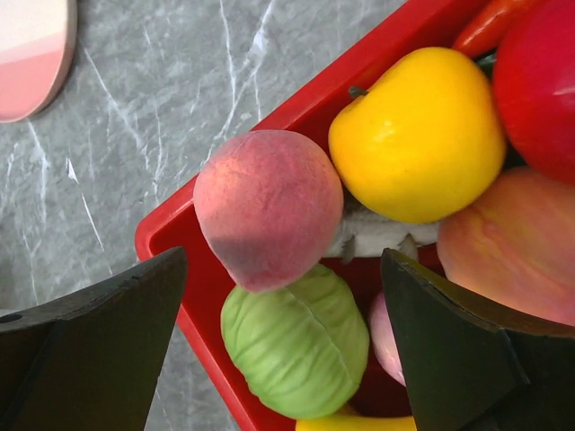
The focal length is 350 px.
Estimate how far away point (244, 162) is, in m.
0.149
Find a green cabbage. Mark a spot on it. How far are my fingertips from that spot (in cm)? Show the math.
Where the fingertips would meet: pixel (281, 257), depth ≈ 14.9 cm
Green cabbage: pixel (296, 338), depth ≈ 17.8 cm
Forward = object depth - fingertip depth = 17.8 - 14.9 = 2.9 cm
Right of the fingertips ≈ 0.7 cm
Down from the fingertips ≈ 4.5 cm
Straight-line distance = sqrt(forward^2 + right^2 + down^2) = sqrt(2.9^2 + 0.7^2 + 4.5^2) = 5.4 cm
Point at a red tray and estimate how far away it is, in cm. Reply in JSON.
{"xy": [424, 22], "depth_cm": 15.3}
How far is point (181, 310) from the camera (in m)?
0.225
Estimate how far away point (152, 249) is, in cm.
22.7
